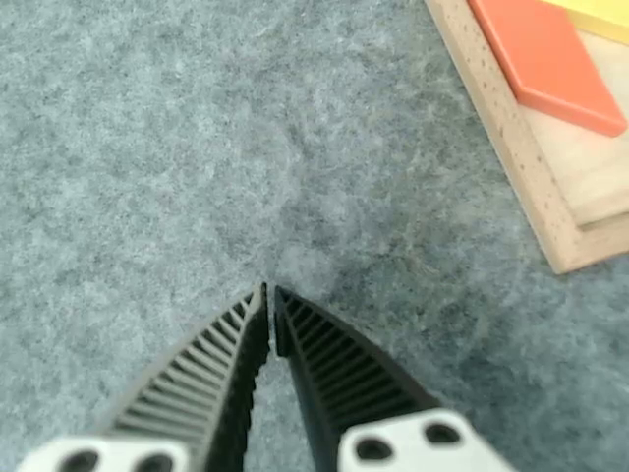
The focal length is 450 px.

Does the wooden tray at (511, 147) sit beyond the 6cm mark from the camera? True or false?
True
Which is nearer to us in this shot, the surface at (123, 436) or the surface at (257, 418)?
The closer one is the surface at (123, 436).
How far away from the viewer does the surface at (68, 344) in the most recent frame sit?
It's about 14.1cm away.
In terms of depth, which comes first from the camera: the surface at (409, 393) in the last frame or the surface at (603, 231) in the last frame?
It's the surface at (409, 393) in the last frame.
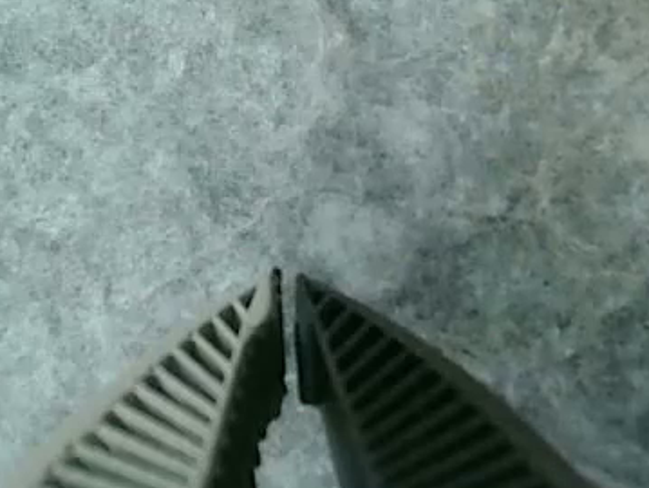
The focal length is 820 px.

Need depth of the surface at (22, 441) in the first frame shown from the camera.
I'd say 13.5cm.
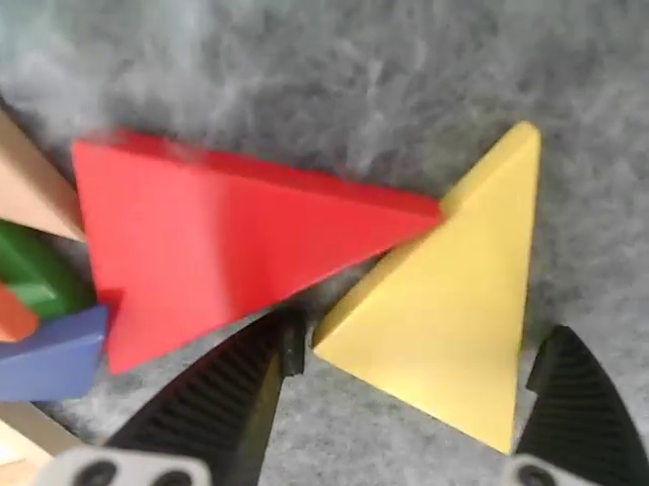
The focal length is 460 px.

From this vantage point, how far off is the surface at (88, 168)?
8.5cm.
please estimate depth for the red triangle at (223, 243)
It's roughly 9.3cm from the lens.
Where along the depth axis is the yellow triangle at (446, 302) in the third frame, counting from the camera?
Its depth is about 10.1cm.
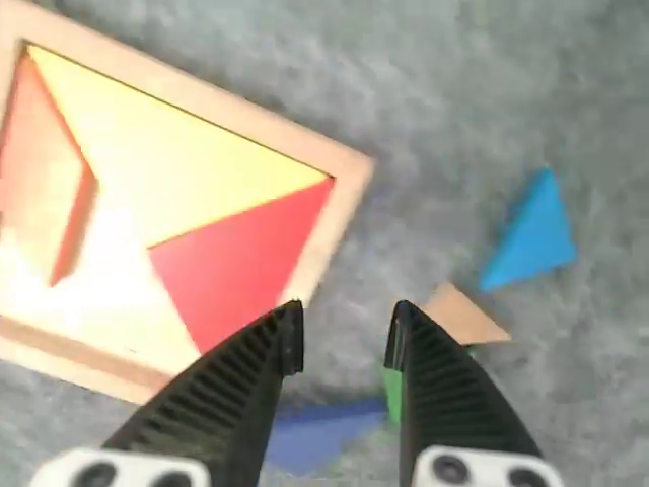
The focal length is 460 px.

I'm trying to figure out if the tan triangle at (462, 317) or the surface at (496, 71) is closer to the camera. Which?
The surface at (496, 71) is nearer the lens.
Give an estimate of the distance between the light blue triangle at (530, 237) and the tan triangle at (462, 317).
~4.0cm
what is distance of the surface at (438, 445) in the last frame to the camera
Roughly 8.0cm from the viewpoint.
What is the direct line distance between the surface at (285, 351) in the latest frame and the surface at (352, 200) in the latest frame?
~6.3cm
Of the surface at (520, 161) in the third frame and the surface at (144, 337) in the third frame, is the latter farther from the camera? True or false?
True
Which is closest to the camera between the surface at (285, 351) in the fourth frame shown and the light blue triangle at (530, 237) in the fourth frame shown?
I'd say the surface at (285, 351) in the fourth frame shown.
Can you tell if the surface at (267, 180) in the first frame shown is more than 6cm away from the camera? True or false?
True
